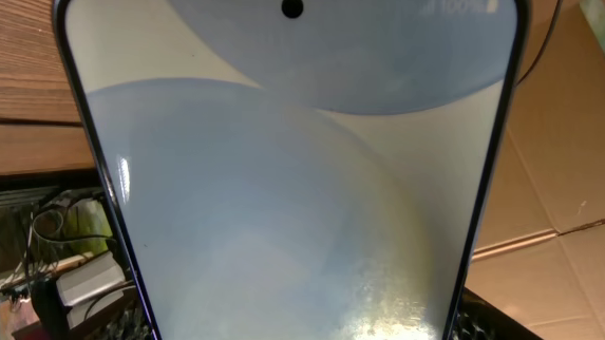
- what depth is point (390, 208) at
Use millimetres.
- Somewhere near 70 mm.
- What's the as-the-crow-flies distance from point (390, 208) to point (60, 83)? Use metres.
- Somewhere around 0.31 m.
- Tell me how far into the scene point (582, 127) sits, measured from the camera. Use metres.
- About 0.72 m from the camera.
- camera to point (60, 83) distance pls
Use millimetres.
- I'd say 278 mm.
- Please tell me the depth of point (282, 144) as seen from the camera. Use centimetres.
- It's roughly 6 cm from the lens.
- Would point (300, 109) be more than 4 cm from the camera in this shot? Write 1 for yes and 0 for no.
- 1
